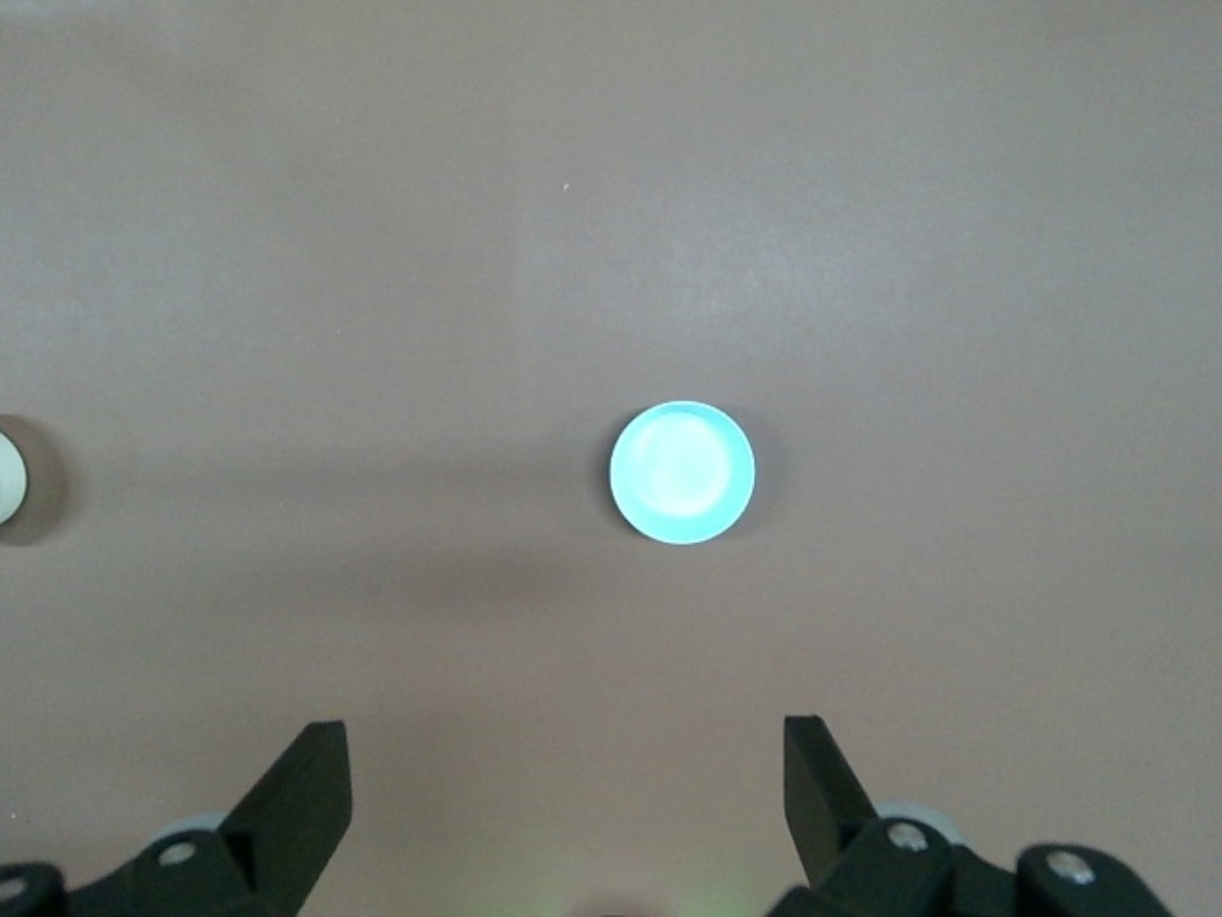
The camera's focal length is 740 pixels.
The estimated width of the blue bowl is 121 millimetres.
